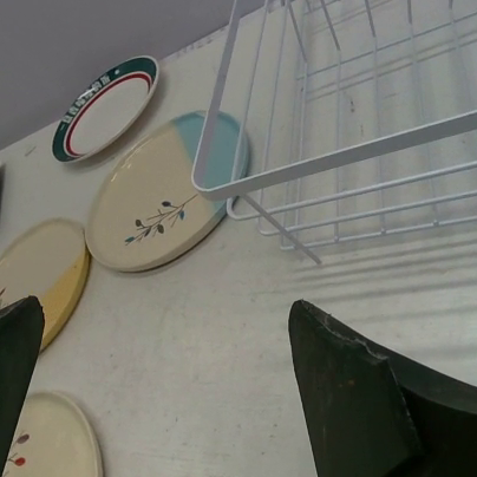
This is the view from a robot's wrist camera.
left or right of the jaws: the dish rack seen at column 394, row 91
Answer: Right.
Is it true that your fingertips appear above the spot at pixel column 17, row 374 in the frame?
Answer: Yes.
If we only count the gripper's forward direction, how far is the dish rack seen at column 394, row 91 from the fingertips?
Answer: Approx. 10.8 in.
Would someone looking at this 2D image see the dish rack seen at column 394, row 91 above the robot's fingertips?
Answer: Yes.
